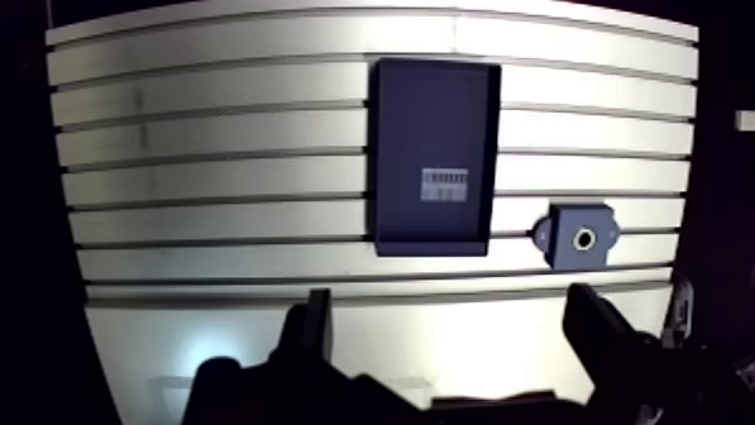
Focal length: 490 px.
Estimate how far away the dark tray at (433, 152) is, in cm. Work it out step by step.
True size ≈ 20.9 cm
Edges: (429, 256), (435, 60)
Size in pixels = √((435 - 429)² + (256 - 60)²) = 196 px
Depth = focal length · true size / size in pixels = 490 · 20.9 / 196 = 52.2 cm
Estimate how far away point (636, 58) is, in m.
0.479
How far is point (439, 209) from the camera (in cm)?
53.1
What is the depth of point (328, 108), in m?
0.498
